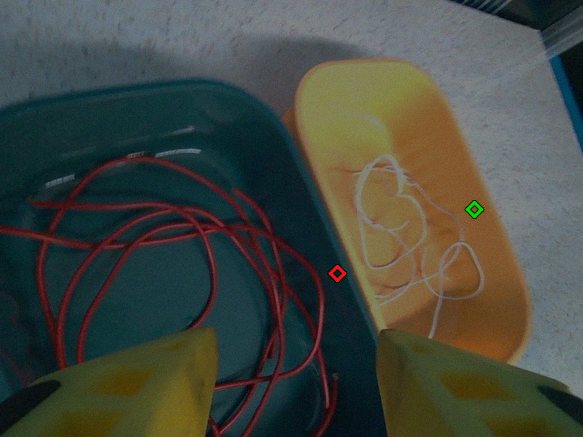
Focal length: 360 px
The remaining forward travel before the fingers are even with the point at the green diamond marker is 20.6 centimeters.
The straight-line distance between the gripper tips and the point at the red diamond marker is 11.9 centimeters.
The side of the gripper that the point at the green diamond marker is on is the right.
